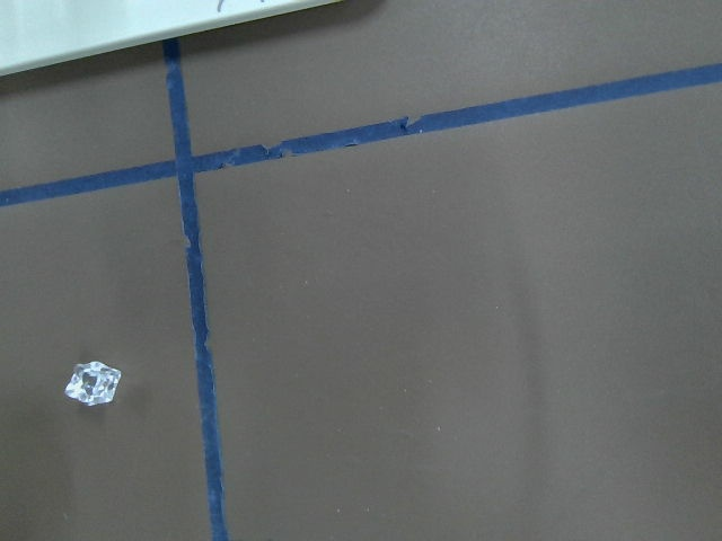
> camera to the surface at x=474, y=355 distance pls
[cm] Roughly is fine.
28 centimetres
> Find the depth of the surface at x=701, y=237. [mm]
267 millimetres
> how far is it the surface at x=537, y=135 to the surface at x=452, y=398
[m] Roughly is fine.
0.15 metres
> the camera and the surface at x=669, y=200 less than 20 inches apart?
yes
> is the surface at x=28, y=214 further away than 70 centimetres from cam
no
